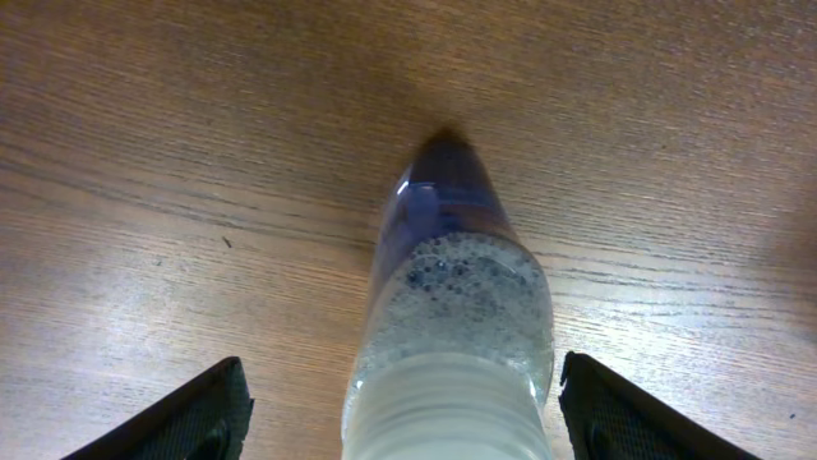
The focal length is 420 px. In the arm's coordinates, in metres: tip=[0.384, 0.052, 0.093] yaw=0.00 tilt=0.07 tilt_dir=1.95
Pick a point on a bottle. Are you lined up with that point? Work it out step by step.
Bottle: pixel (449, 383)
Where the gripper would land: (414, 218)
Error right in the picture ≈ 0.008 m
Error up in the picture ≈ 0.012 m, after correcting for the viewing angle (in raw pixels, the point is below the landing spot)
Picture right, in the arm's axes = (cos(yaw), sin(yaw)) = (cos(0.00), sin(0.00)) = (1.000, 0.000)
Picture up, in the arm's axes = (-sin(yaw), cos(yaw)) = (0.000, 1.000)
Move = error right × picture right + error up × picture up = 0.008 × (1.000, 0.000) + 0.012 × (0.000, 1.000) = (0.008, 0.012) m
Goal = tip + move = (0.384, 0.052) + (0.008, 0.012) = (0.392, 0.064) m
Length of the move = √(0.008² + 0.012²) = 0.014 m
Lined up (within 0.02 m)? 0.014 < 0.02, so yes
